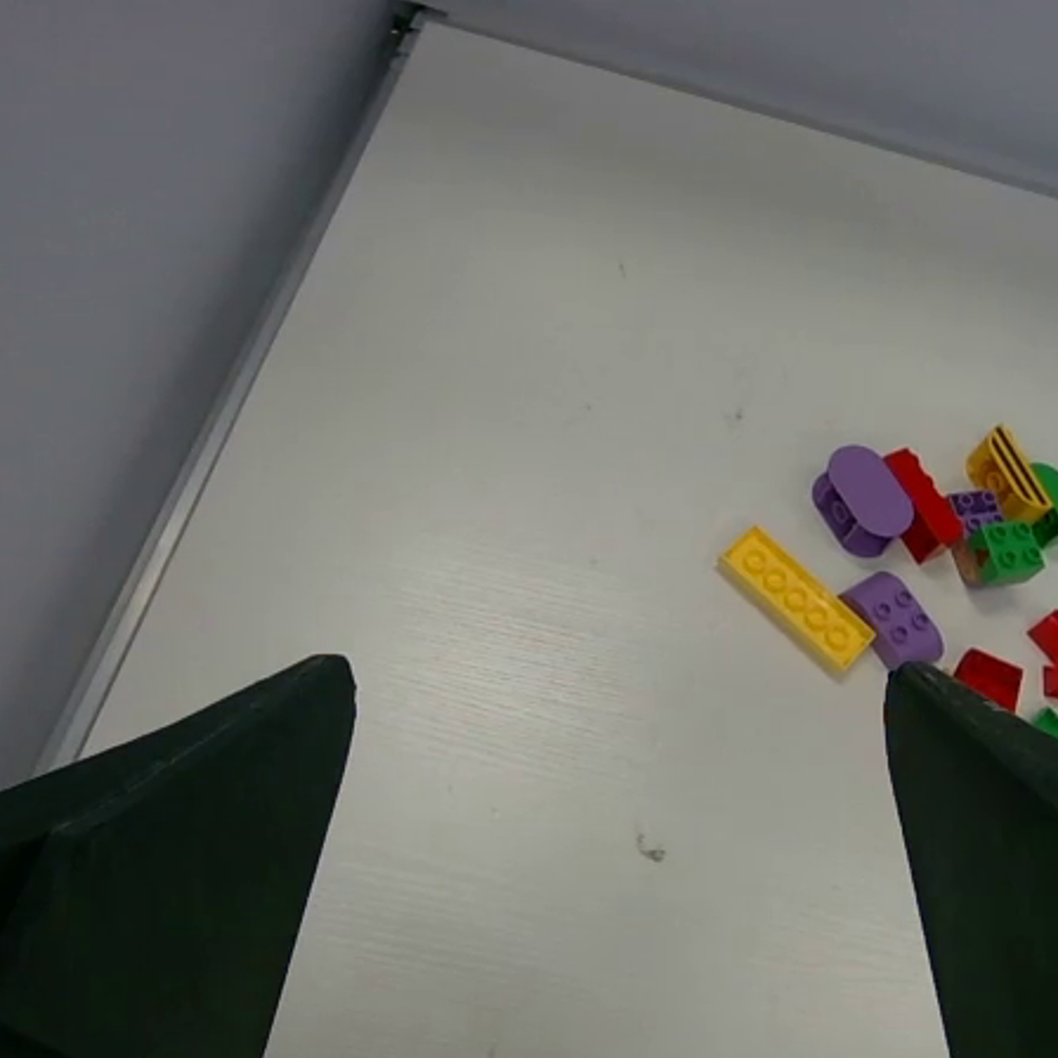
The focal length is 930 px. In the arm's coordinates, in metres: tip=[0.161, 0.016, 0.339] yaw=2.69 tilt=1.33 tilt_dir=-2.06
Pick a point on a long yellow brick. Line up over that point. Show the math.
Long yellow brick: pixel (797, 598)
Spot straight below the gripper: (526, 899)
Error right in the picture ≈ 0.142 m
Error up in the picture ≈ 0.163 m
Picture right, in the arm's axes = (cos(yaw), sin(yaw)) = (cos(2.69), sin(2.69)) = (-0.900, 0.436)
Picture up, in the arm's axes = (-sin(yaw), cos(yaw)) = (-0.436, -0.900)
Move = error right × picture right + error up × picture up = 0.142 × (-0.900, 0.436) + 0.163 × (-0.436, -0.900) = (-0.199, -0.085) m
Goal = tip + move = (0.161, 0.016) + (-0.199, -0.085) = (-0.038, -0.069) m
Distance to move = √((-0.199)² + (-0.085)²) = 0.216 m
Lined up to begin with (within 0.02 m)? 0.216 ≥ 0.02, so no
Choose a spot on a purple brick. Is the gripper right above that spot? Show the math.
Purple brick: pixel (898, 619)
Spot straight below the gripper: (526, 899)
Error right in the picture ≈ 0.197 m
Error up in the picture ≈ 0.151 m
Picture right, in the arm's axes = (cos(yaw), sin(yaw)) = (cos(2.69), sin(2.69)) = (-0.900, 0.436)
Picture up, in the arm's axes = (-sin(yaw), cos(yaw)) = (-0.436, -0.900)
Move = error right × picture right + error up × picture up = 0.197 × (-0.900, 0.436) + 0.151 × (-0.436, -0.900) = (-0.243, -0.050) m
Goal = tip + move = (0.161, 0.016) + (-0.243, -0.050) = (-0.082, -0.034) m
Distance to move = √((-0.243)² + (-0.050)²) = 0.248 m
Lined up (within 0.02 m)? 0.248 ≥ 0.02, so no
